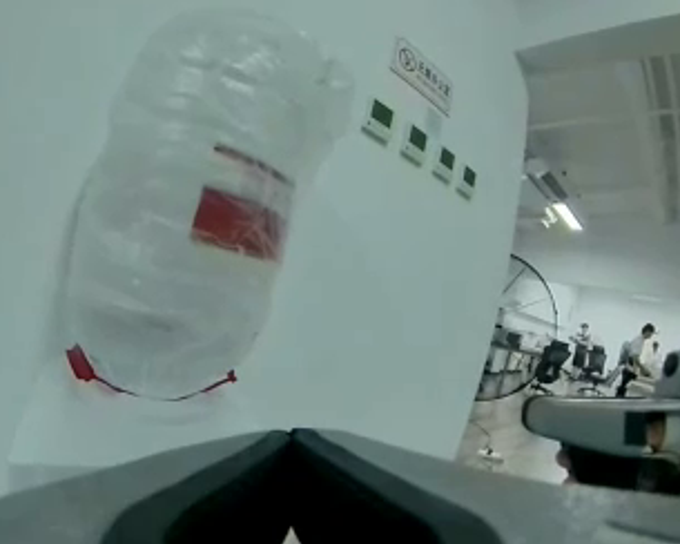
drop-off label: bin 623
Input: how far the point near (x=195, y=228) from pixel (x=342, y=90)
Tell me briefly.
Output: roughly 9.0 inches
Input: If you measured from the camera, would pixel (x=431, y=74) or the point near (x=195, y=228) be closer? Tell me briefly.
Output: The point near (x=195, y=228), by the look of it.
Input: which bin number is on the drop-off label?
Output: 623
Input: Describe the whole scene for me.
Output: The gripper is at the bottom of a tilted view of a white wall, with a bulky item in clear plastic on the left. Four small panels with dark screens and a sign are mounted on the wall. To the right, the space opens into a bright room with people, dark office chairs and a ceiling light.
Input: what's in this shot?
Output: A plastic-wrapped object with red markings against a white wall, with a row of small wall panels and an office-like room to the right.
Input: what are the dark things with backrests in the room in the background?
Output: office chairs
